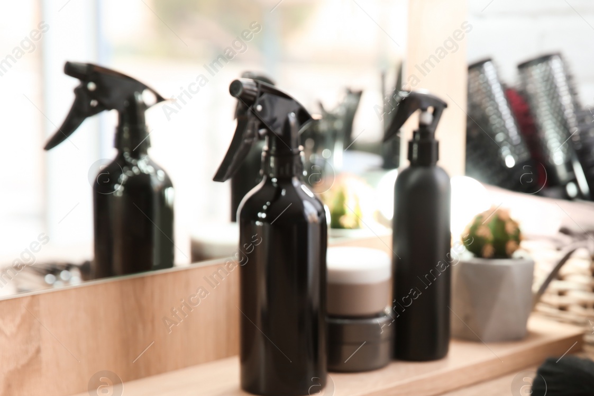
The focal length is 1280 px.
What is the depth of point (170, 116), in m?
0.927
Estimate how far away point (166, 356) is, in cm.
96.1
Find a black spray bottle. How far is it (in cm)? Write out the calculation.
Location: (277, 249)
Edge pixels: (267, 84), (288, 394)
Apparent span = √((288 − 267)² + (394 − 84)²) = 311 px
True span ≈ 21.7 cm
Depth = focal length × true span / apparent span = 1280 × 21.7 / 311 = 89.3 cm
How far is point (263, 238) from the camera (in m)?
0.884
